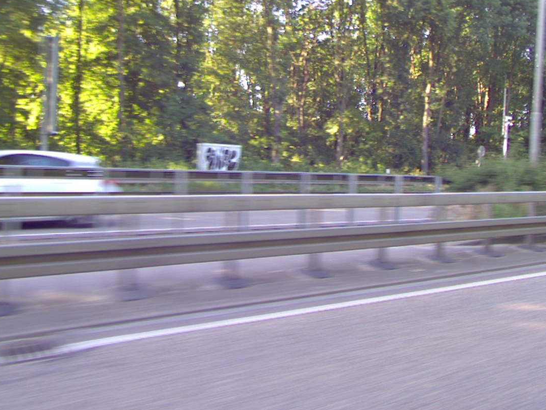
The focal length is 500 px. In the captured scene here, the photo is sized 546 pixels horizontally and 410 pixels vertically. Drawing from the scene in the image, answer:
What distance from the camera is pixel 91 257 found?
4963 mm

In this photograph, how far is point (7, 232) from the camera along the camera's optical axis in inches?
276

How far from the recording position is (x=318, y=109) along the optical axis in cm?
4706

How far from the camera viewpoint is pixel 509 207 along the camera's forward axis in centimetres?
1080

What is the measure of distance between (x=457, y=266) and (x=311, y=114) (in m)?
40.0

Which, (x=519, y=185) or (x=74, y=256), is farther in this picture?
(x=519, y=185)

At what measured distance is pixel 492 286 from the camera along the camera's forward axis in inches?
269

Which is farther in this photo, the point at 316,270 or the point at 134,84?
the point at 134,84

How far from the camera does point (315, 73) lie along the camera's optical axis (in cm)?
4488

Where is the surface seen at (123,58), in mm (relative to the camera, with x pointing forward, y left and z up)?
(25887, 8025, 7522)

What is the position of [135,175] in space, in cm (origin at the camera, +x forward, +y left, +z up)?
(817, 230, 47)

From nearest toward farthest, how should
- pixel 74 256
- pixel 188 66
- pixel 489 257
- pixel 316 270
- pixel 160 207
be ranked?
pixel 74 256, pixel 160 207, pixel 316 270, pixel 489 257, pixel 188 66

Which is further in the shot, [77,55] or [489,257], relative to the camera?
[77,55]

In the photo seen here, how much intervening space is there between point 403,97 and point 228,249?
3258 centimetres

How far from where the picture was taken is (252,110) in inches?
1434

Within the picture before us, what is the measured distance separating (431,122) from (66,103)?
96.3ft

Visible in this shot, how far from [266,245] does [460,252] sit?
14.1 ft

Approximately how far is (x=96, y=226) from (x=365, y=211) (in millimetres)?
8144

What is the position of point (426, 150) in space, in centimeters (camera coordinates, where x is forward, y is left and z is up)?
(3957, -1191, 409)

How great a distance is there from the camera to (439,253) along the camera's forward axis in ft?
27.8

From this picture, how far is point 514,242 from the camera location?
1008 cm

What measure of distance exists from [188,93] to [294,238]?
21.6 m

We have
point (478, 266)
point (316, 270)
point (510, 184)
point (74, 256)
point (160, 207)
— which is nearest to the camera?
point (74, 256)
